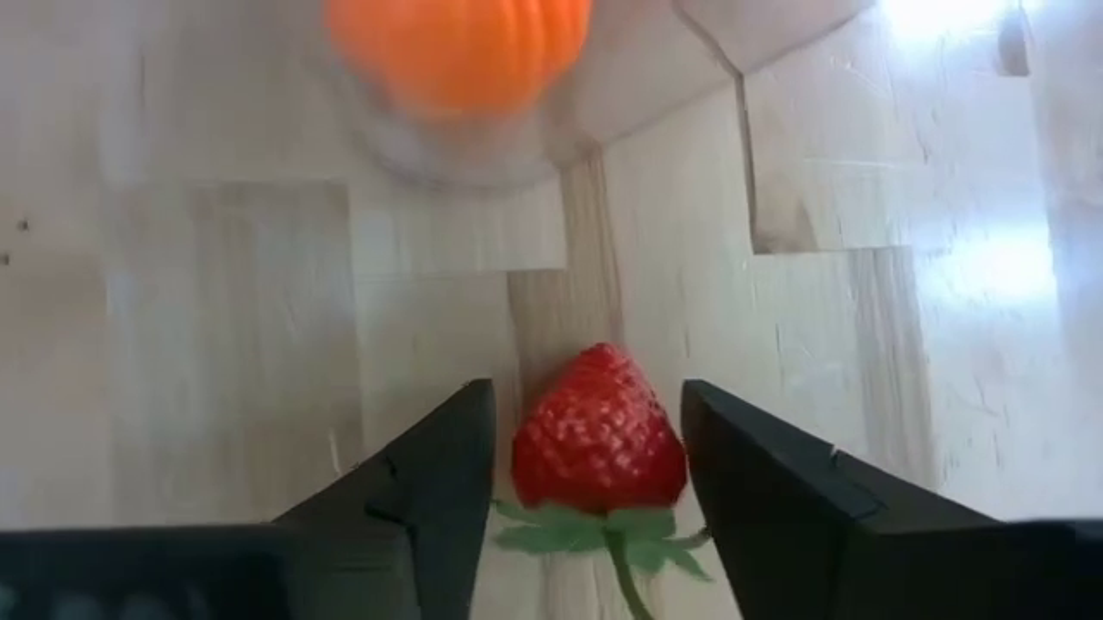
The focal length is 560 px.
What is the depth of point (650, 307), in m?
0.123
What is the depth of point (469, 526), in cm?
8.0
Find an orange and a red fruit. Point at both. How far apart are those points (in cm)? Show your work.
Orange: at (466, 57), depth ≈ 8.4 cm
Red fruit: at (598, 453), depth ≈ 9.2 cm
Offset in the image plane ≈ 6.5 cm
Depth offset = 9.2 - 8.4 = 0.8 cm
Distance = sqrt(offset in the image plane^2 + depth offset^2) = sqrt(6.5^2 + 0.8^2) = 6.5 cm
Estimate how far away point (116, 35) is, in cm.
10.5
